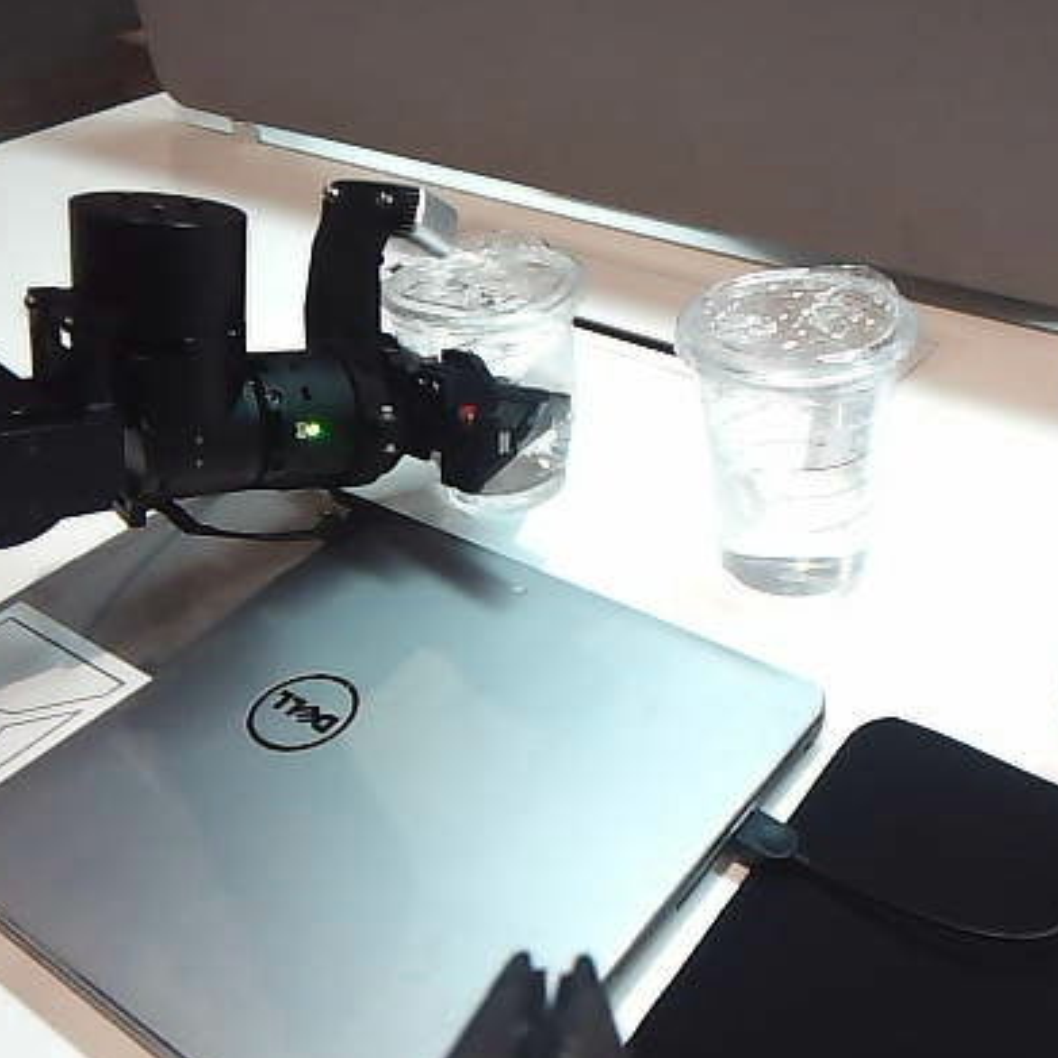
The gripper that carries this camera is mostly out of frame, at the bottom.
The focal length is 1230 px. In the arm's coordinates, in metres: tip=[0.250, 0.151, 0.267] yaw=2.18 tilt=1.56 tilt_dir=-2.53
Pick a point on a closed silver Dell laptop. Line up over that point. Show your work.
Closed silver Dell laptop: pixel (399, 815)
Spot straight below the gripper: below the picture
Offset right in the picture ≈ -0.093 m
Offset up in the picture ≈ 0.238 m
Picture right, in the arm's axes = (cos(yaw), sin(yaw)) = (cos(2.18), sin(2.18)) = (-0.572, 0.820)
Picture up, in the arm's axes = (-sin(yaw), cos(yaw)) = (-0.820, -0.572)
Move = offset right × picture right + offset up × picture up = -0.093 × (-0.572, 0.820) + 0.238 × (-0.820, -0.572) = (-0.142, -0.212) m
Target = tip + move = (0.250, 0.151) + (-0.142, -0.212) = (0.108, -0.061) m
Distance to move = √((-0.142)² + (-0.212)²) = 0.255 m
Lined up before the move (within 0.02 m)? 0.255 ≥ 0.02, so no
